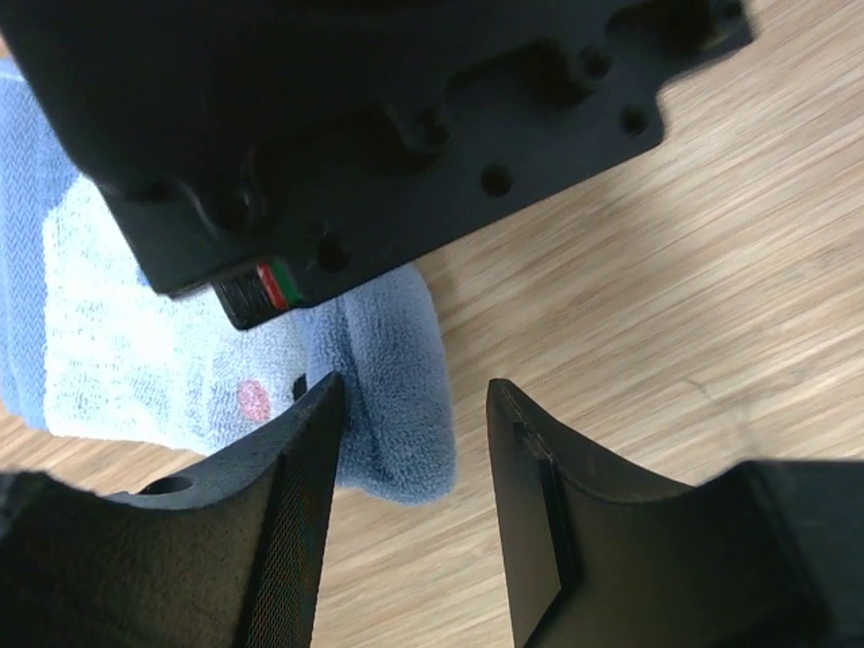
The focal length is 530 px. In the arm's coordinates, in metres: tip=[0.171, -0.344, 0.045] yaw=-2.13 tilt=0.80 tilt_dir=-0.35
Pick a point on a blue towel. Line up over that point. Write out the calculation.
Blue towel: pixel (105, 358)
Spot straight below the gripper: (423, 389)
Offset right in the picture ≈ -0.123 m
Offset up in the picture ≈ 0.002 m
Picture right, in the arm's axes = (cos(yaw), sin(yaw)) = (cos(-2.13), sin(-2.13)) = (-0.531, -0.848)
Picture up, in the arm's axes = (-sin(yaw), cos(yaw)) = (0.848, -0.531)
Move = offset right · picture right + offset up · picture up = -0.123 · (-0.531, -0.848) + 0.002 · (0.848, -0.531) = (0.067, 0.103) m
New position = tip + move = (0.171, -0.344) + (0.067, 0.103) = (0.238, -0.241) m
Length of the move = √(0.067² + 0.103²) = 0.123 m
Lined up already (within 0.02 m)? 0.123 ≥ 0.02, so no
